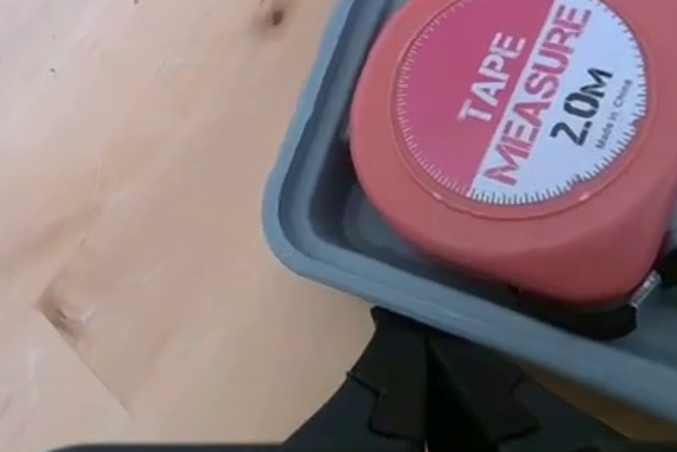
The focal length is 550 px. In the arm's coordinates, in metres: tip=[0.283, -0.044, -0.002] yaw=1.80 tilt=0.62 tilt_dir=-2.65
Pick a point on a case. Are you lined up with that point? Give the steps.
Case: pixel (354, 275)
Spot straight below the gripper: (421, 339)
Gap right in the image ≈ -0.008 m
Gap up in the image ≈ 0.009 m
Image right, in the arm's axes = (cos(yaw), sin(yaw)) = (cos(1.80), sin(1.80)) = (-0.227, 0.974)
Image up, in the arm's axes = (-sin(yaw), cos(yaw)) = (-0.974, -0.227)
Move = gap right × image right + gap up × image up = -0.008 × (-0.227, 0.974) + 0.009 × (-0.974, -0.227) = (-0.007, -0.010) m
Goal = tip + move = (0.283, -0.044) + (-0.007, -0.010) = (0.276, -0.054) m
Distance to move = √((-0.007)² + (-0.010)²) = 0.012 m
Lined up (within 0.02 m)? 0.012 < 0.02, so yes
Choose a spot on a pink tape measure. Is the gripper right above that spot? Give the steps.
Pink tape measure: pixel (531, 117)
Spot straight below the gripper: (421, 339)
Gap right in the image ≈ 0.021 m
Gap up in the image ≈ 0.029 m
Image right, in the arm's axes = (cos(yaw), sin(yaw)) = (cos(1.80), sin(1.80)) = (-0.227, 0.974)
Image up, in the arm's axes = (-sin(yaw), cos(yaw)) = (-0.974, -0.227)
Move = gap right × image right + gap up × image up = 0.021 × (-0.227, 0.974) + 0.029 × (-0.974, -0.227) = (-0.033, 0.014) m
Goal = tip + move = (0.283, -0.044) + (-0.033, 0.014) = (0.250, -0.030) m
Distance to move = √((-0.033)² + 0.014²) = 0.036 m
Lined up (within 0.02 m)? 0.036 ≥ 0.02, so no
